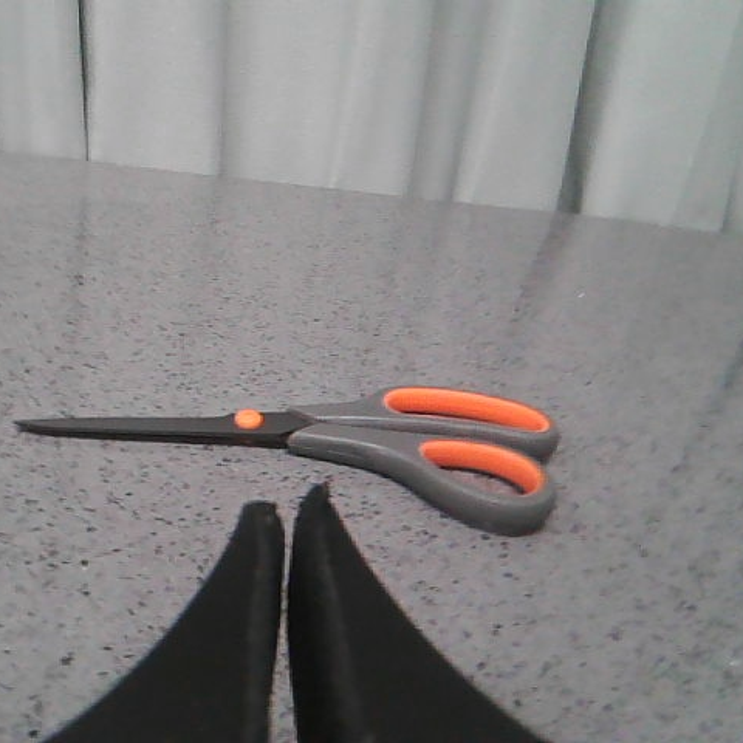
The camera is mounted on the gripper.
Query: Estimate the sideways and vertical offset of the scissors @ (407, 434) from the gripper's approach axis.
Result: It's 0.046 meters right and 0.059 meters down in the gripper's frame.
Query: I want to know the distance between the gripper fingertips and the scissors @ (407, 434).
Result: About 0.171 meters straight-line.
